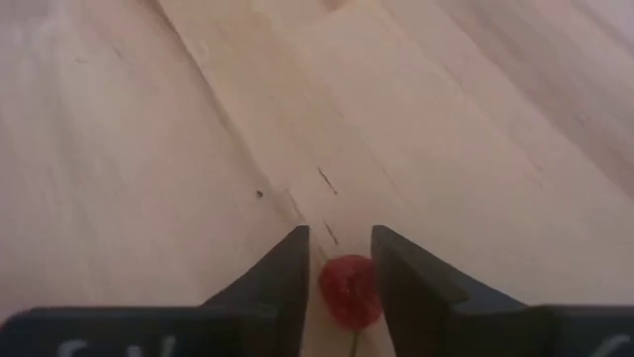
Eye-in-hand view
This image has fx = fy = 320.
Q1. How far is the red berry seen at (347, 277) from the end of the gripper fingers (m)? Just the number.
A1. 0.014

